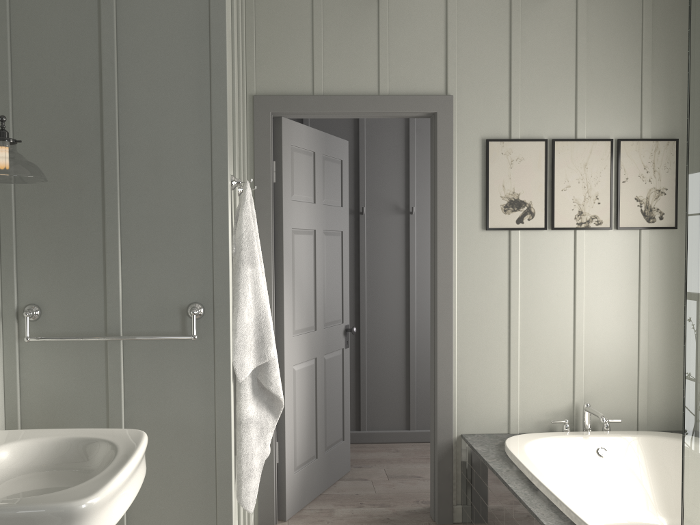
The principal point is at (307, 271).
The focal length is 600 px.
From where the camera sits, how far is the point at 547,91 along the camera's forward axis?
3074 mm

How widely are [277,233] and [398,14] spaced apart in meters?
1.26

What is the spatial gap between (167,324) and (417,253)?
8.86 ft

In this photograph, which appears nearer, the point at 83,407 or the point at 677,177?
the point at 83,407

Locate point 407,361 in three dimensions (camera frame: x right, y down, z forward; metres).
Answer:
(0.73, 0.66, 4.43)

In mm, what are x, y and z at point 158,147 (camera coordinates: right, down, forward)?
(-499, -414, 2019)

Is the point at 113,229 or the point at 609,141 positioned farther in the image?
the point at 609,141

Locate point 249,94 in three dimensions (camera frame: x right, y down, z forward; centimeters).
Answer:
(-29, -89, 302)

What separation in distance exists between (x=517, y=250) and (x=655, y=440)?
3.70 feet

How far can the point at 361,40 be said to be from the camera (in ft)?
9.97

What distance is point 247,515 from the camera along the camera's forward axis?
2.86 m

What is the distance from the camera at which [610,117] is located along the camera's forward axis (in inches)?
122

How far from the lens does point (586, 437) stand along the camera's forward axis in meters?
2.98

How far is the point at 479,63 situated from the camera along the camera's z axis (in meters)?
3.06

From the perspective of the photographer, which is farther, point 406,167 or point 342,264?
point 406,167

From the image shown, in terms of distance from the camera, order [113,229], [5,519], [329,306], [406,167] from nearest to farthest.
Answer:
[5,519]
[113,229]
[329,306]
[406,167]

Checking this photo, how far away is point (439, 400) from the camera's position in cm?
309

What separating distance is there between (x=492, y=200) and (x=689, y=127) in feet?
5.49

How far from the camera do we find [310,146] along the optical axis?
11.0ft

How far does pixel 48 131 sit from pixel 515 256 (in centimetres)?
224

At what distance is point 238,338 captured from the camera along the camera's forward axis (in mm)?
2087

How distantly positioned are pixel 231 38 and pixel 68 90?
2.10 ft

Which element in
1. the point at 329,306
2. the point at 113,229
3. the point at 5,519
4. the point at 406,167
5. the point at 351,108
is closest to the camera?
the point at 5,519
